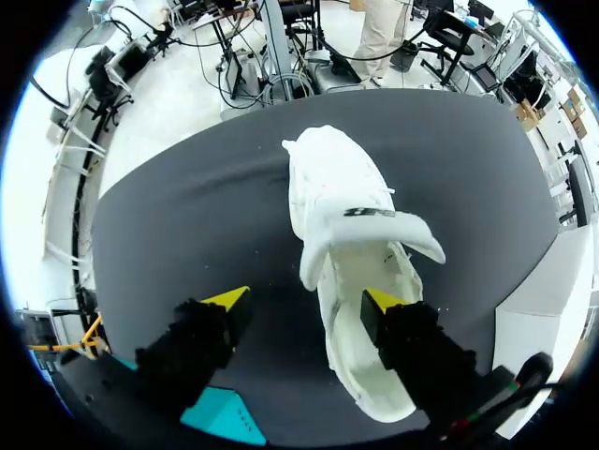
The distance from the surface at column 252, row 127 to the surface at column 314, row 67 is 0.91 m.
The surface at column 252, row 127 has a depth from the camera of 0.27 m.
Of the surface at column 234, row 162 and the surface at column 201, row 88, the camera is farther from the surface at column 201, row 88.
